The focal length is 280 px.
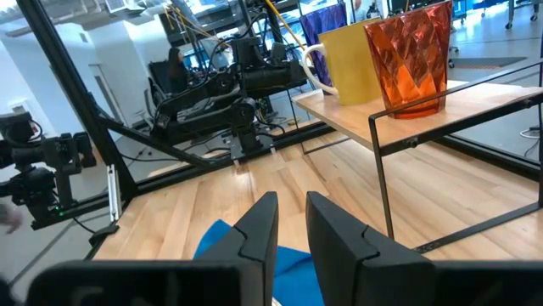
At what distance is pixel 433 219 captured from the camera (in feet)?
1.164

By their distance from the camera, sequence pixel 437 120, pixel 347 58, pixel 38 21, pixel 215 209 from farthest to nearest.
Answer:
pixel 38 21 → pixel 215 209 → pixel 347 58 → pixel 437 120

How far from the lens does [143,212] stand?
62.1 cm

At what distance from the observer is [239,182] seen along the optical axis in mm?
626

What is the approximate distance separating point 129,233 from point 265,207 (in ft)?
1.837

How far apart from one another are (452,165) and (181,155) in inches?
24.80

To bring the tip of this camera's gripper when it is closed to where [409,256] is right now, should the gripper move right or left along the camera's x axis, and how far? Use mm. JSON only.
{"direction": "right", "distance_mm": 19}

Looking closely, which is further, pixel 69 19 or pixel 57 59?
pixel 69 19

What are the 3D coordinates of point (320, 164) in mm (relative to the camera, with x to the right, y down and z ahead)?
(111, 22, 592)

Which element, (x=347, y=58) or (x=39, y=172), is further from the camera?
(x=39, y=172)

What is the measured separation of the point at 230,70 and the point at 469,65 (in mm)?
4361

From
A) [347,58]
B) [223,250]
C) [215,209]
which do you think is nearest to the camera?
[223,250]

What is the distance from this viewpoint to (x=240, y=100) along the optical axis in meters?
0.709

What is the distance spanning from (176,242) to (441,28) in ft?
1.576

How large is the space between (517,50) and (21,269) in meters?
5.259

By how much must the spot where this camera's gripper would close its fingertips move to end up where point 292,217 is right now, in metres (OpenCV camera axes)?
(0.027, 0.084, 0.335)

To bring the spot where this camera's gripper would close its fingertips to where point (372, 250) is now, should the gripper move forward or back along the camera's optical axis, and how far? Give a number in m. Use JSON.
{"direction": "back", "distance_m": 0.049}

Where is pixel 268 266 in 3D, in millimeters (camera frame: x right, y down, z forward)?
(0, 28, 68)

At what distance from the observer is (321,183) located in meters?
0.520

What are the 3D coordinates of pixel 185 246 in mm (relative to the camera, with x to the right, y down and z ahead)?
(-138, 152, 451)

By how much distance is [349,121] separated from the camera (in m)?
0.364

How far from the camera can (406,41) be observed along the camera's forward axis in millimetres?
297

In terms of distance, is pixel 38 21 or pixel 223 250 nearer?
pixel 223 250

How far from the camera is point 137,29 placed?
14.578 feet

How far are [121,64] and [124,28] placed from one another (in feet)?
1.851

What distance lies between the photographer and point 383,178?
0.301 meters

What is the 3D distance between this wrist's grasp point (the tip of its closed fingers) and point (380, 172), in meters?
0.216
